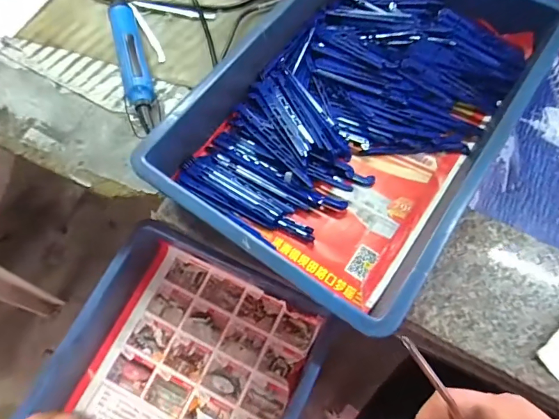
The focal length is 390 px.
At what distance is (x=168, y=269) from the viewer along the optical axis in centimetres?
57.5

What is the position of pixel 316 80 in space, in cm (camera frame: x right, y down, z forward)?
(4.5, -15.9, 47.8)

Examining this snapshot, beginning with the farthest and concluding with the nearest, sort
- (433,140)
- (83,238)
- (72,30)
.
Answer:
(83,238) → (72,30) → (433,140)

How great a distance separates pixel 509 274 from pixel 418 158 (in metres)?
0.155

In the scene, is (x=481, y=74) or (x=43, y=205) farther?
(x=43, y=205)

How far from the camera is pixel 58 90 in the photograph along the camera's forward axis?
0.523 metres

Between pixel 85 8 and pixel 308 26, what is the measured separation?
1.130ft

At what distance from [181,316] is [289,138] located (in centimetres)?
29.6

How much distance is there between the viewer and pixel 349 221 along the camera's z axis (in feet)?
1.378

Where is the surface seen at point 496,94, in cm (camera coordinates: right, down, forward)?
(26.0, -13.8, 46.4)

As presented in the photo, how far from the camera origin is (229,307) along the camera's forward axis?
1.850 ft

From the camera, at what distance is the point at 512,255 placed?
378 mm

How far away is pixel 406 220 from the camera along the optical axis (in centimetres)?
41.5

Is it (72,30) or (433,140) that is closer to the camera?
(433,140)

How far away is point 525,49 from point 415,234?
277 millimetres

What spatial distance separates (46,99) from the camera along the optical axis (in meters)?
0.518

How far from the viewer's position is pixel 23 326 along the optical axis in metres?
1.112

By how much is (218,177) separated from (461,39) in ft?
1.125

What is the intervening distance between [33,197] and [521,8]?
4.470ft

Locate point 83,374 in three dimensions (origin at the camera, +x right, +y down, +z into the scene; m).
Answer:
(-0.254, 0.214, 0.518)

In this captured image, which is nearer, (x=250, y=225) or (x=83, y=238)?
(x=250, y=225)

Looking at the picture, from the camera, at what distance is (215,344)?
1.784 feet

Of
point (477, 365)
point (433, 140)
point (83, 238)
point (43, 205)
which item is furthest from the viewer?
point (43, 205)
